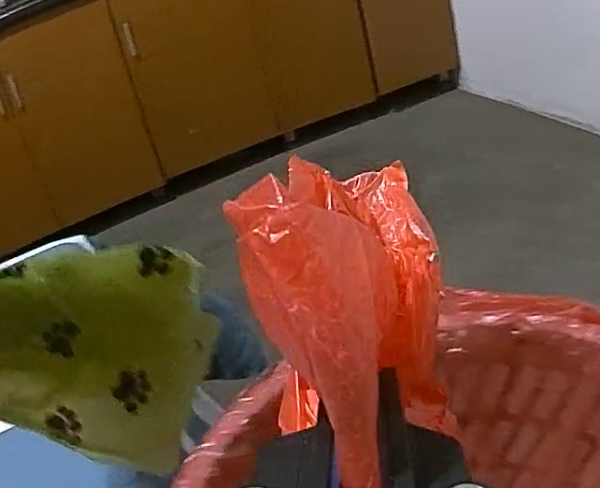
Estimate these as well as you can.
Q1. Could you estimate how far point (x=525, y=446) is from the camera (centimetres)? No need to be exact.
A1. 32 cm

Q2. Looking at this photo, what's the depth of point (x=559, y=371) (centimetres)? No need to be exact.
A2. 30 cm

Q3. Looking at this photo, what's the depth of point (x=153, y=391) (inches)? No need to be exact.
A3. 8 in

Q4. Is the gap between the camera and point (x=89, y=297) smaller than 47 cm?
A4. yep

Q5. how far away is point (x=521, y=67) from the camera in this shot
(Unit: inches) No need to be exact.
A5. 67 in

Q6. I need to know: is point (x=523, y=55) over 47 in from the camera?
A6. yep

